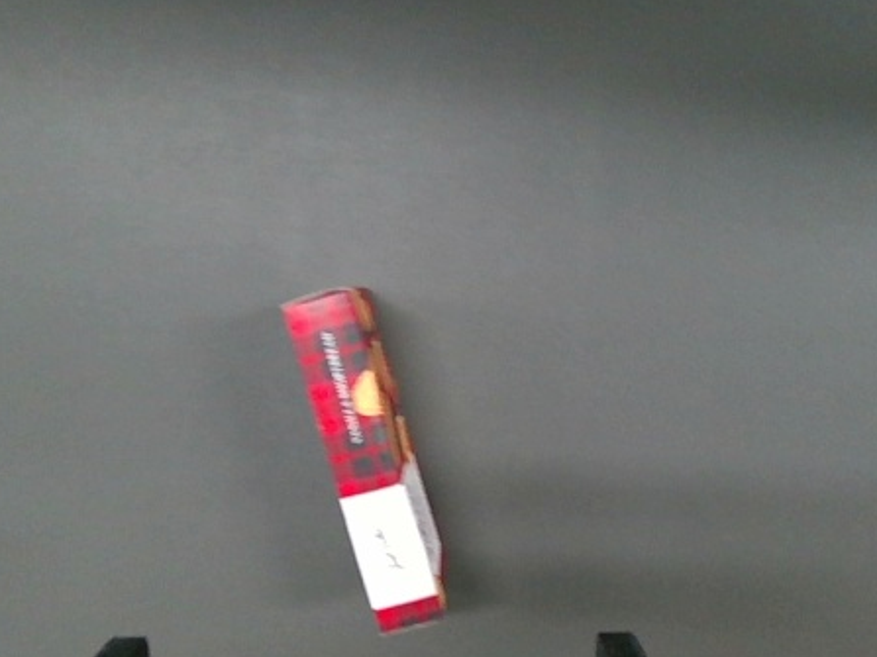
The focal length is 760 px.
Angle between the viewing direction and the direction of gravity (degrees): 3 degrees
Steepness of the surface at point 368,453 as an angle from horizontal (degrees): 0 degrees
